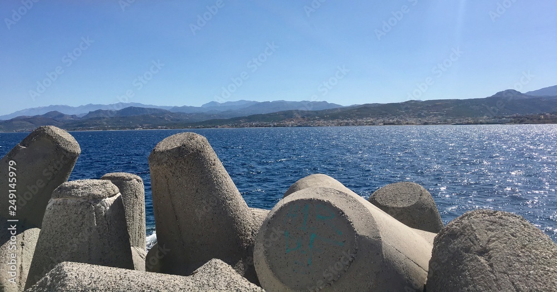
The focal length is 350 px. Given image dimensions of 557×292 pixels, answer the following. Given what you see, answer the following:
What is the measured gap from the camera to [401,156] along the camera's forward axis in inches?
1695

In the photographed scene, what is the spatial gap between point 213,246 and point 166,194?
3.32 ft

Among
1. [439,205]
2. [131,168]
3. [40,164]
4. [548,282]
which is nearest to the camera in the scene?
[548,282]

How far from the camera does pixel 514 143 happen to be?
211 feet

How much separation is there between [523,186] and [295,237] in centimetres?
2505

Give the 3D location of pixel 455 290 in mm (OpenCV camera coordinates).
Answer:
(1789, 1456, 3576)

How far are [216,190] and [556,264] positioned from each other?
4.00 m

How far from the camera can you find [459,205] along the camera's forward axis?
18109 mm

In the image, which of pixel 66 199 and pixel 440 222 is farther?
pixel 440 222

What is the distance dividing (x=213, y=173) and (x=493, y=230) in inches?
141

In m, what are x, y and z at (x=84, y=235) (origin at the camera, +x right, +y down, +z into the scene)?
(-2.37, 1.10, 4.34)

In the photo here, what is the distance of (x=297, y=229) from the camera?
3.99m

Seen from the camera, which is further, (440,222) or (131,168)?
(131,168)

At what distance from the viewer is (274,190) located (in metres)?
22.3

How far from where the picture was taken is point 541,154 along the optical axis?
43625mm

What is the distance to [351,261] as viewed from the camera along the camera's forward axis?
148 inches

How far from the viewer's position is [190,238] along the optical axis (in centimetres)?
516

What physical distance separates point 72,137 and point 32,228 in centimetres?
163

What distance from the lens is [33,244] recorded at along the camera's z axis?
5785mm

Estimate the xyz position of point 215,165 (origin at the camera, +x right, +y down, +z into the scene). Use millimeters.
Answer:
(-942, 286, 5266)

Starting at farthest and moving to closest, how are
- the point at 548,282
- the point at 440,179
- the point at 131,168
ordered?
the point at 131,168, the point at 440,179, the point at 548,282

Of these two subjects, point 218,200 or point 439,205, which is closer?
point 218,200

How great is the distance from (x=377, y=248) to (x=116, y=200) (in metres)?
3.38
